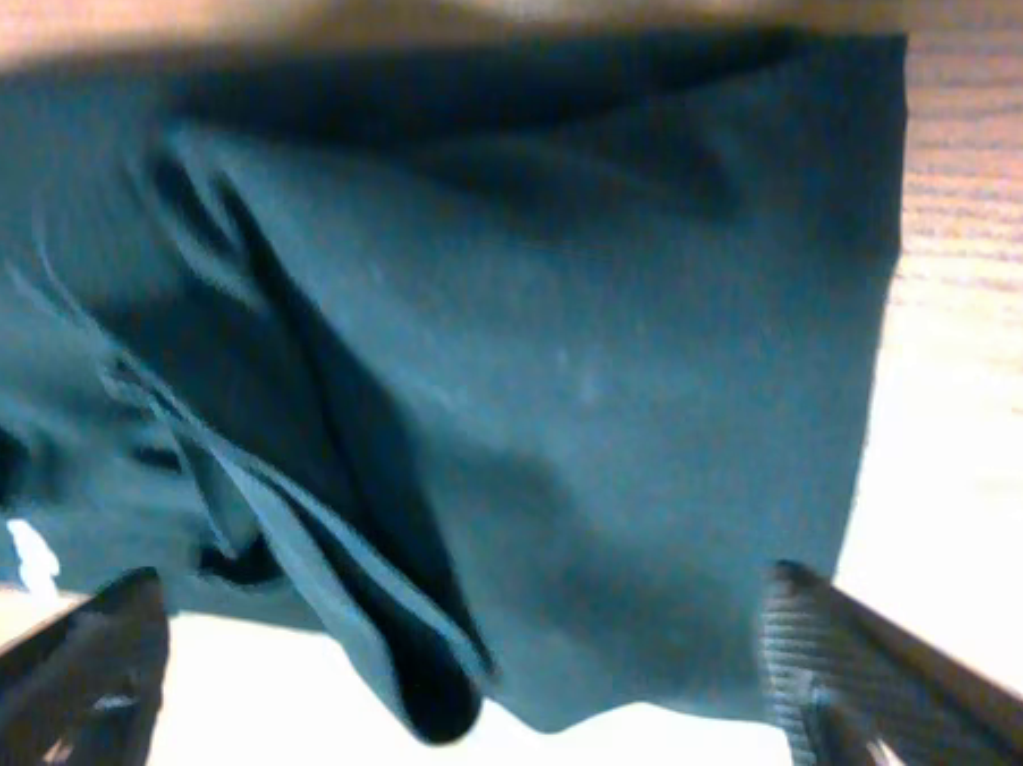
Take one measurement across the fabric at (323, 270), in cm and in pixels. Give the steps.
Actual size ≈ 13.0 cm
Edge pixels: (323, 60), (323, 628)
Apparent size = 628 - 60 = 568 px
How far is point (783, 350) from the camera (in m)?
0.131
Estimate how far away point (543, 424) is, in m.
0.145
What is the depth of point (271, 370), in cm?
14.6
